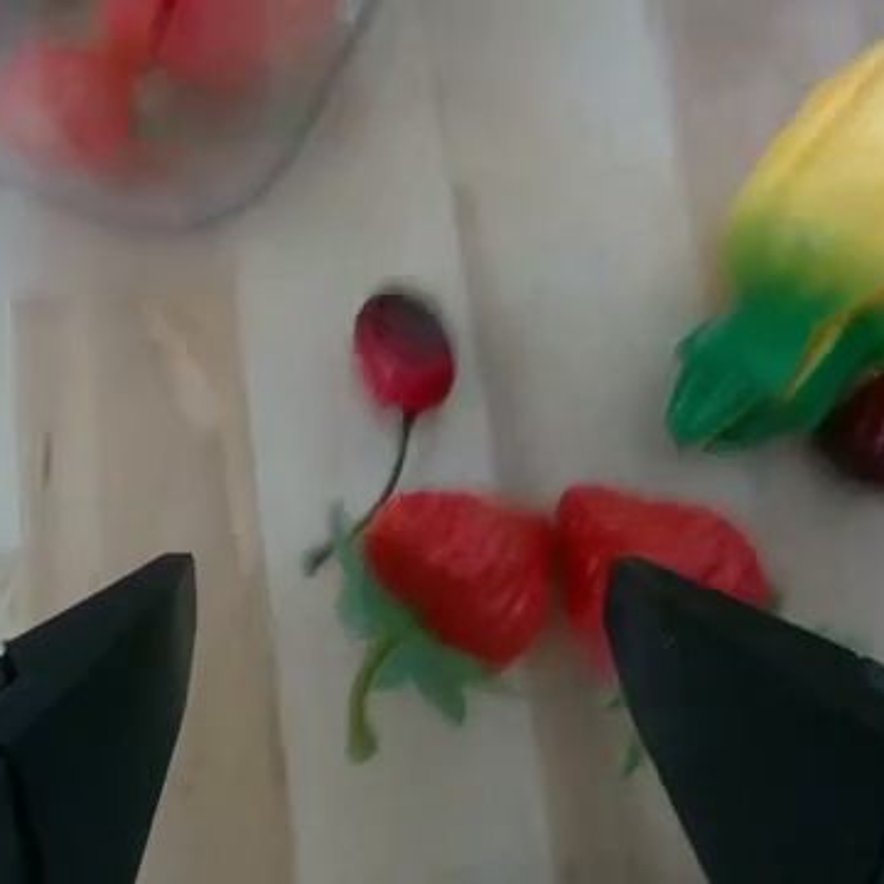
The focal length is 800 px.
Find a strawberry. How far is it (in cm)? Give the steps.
Location: (457, 548)
Opposite edges: (364, 537), (546, 602)
Span in the image = √((546 − 364)² + (602 − 537)²) = 193 px
Physical span ≈ 3.0 cm
Depth = focal length × physical span ÷ span in the image = 800 × 3.0 ÷ 193 = 12.4 cm
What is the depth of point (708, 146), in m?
0.159
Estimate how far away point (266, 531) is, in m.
0.146
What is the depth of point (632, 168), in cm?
15.8
